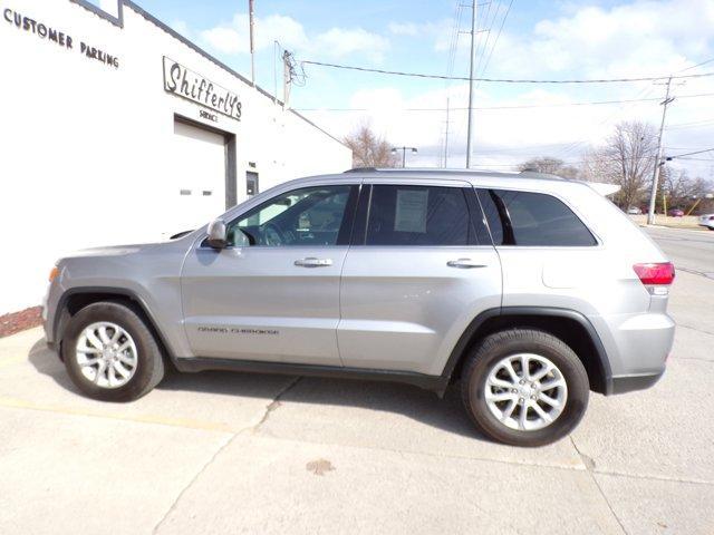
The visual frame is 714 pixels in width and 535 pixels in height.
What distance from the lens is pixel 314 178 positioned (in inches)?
139

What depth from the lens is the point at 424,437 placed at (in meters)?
3.24

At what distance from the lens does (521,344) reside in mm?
3049

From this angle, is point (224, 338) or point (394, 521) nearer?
point (394, 521)

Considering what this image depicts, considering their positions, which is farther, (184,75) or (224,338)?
(184,75)

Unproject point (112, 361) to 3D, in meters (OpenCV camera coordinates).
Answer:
(-1.86, 0.72, 3.62)

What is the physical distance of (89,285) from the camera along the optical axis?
3.59m

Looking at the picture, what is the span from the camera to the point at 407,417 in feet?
11.5

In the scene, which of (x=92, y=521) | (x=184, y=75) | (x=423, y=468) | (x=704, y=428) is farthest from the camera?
(x=184, y=75)

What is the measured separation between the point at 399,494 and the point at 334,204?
1.95 meters

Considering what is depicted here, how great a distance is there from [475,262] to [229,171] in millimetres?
10654

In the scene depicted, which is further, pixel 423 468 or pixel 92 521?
pixel 423 468

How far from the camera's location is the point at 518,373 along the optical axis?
312 cm

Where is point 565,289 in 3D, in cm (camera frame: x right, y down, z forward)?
(129, 14, 297)

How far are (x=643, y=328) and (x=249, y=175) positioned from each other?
479 inches

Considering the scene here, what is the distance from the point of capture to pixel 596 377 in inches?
122

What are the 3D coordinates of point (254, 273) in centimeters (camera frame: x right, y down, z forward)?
(-72, 4, 335)

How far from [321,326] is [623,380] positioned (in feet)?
6.44

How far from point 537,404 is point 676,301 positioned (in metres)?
6.30

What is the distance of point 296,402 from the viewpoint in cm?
370

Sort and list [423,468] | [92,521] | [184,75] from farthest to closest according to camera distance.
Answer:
[184,75], [423,468], [92,521]

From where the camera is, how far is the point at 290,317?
333 cm

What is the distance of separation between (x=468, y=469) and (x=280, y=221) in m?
2.16
